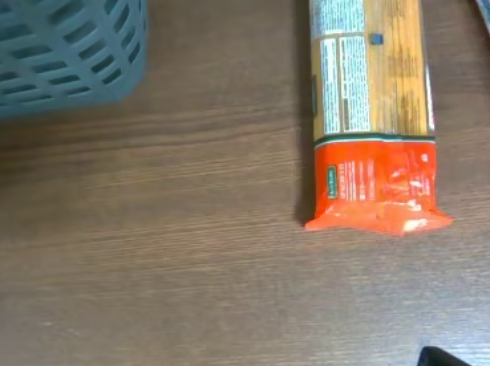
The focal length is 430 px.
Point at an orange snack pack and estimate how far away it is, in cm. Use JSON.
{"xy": [375, 142], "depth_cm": 30.6}
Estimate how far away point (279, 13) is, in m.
0.367
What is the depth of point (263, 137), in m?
0.352
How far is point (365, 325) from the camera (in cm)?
32.0
